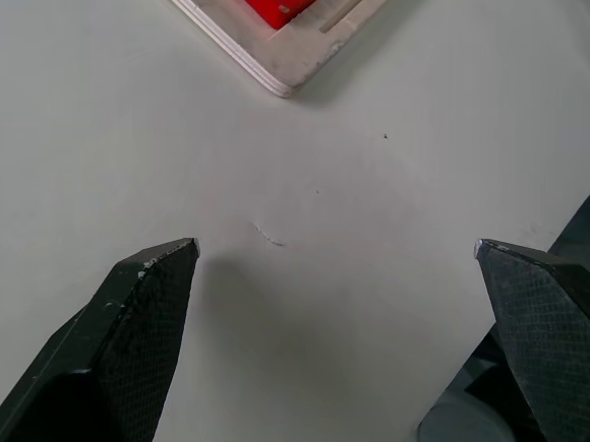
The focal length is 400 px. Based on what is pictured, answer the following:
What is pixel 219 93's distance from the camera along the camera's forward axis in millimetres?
126

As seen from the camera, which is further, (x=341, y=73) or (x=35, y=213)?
(x=341, y=73)

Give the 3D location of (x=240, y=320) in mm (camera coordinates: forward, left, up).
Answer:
(106, 14, -26)

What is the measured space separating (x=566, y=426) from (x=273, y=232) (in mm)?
80

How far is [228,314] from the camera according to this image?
0.105 m

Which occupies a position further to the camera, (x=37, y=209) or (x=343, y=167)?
(x=343, y=167)

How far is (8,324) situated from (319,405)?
0.078 m

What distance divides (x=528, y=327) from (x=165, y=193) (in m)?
0.093

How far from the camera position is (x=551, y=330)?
7.0 cm

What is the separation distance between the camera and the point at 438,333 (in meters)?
0.127

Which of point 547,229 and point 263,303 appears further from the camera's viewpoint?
point 547,229

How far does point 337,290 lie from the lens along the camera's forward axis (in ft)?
0.392

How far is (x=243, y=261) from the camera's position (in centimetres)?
11.3

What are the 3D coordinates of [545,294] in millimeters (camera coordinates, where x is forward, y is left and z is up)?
(72, -46, -13)

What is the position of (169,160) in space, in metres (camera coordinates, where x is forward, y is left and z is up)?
(0.114, 0.035, 0.017)

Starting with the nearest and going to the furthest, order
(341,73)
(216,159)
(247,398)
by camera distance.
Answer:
1. (247,398)
2. (216,159)
3. (341,73)

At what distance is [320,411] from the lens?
0.343 feet

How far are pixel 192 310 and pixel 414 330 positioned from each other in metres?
0.068

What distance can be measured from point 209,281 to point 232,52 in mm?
72

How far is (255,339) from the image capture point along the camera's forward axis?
0.105 meters

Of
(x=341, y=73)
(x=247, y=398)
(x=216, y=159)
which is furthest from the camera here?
(x=341, y=73)

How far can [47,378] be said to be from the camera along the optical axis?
0.055m

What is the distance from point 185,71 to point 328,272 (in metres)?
0.075
